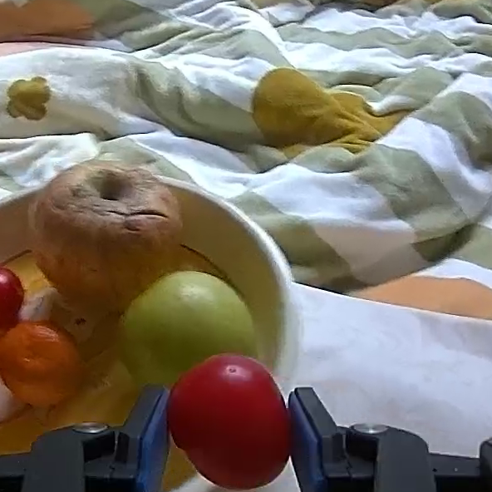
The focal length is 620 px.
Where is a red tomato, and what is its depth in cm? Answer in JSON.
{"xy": [227, 416], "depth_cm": 12.7}
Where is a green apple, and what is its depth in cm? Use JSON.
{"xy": [185, 318], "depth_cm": 23.4}
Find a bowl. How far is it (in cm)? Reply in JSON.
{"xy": [218, 233], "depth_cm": 30.3}
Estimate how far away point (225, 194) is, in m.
0.64
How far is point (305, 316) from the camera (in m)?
0.31
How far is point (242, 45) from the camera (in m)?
0.76
